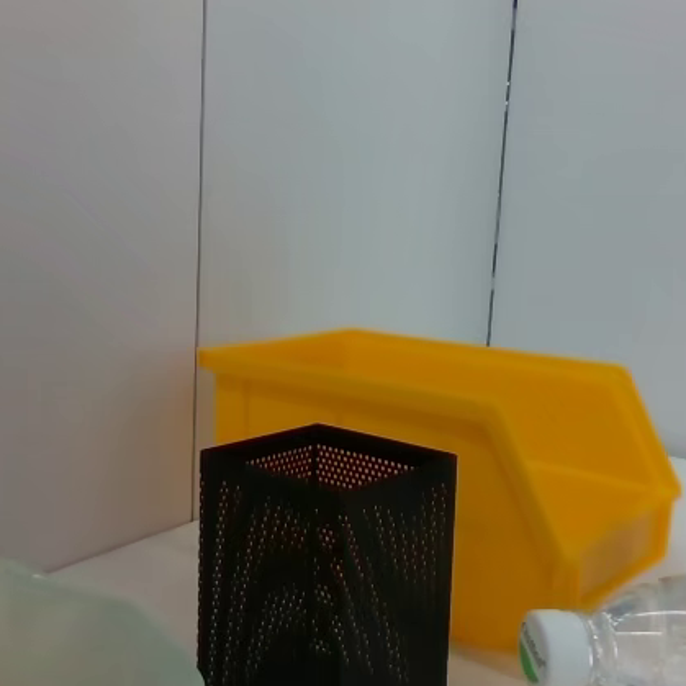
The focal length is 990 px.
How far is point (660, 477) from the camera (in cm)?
51.0
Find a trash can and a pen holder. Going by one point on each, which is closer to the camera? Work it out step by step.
Trash can: pixel (462, 429), depth ≈ 44.0 cm
Pen holder: pixel (326, 601), depth ≈ 33.9 cm
Depths: 33.9 < 44.0
Closer: pen holder
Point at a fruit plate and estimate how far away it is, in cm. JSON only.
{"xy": [38, 626], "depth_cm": 37.9}
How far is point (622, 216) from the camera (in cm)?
83.1
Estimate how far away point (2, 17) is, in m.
0.468
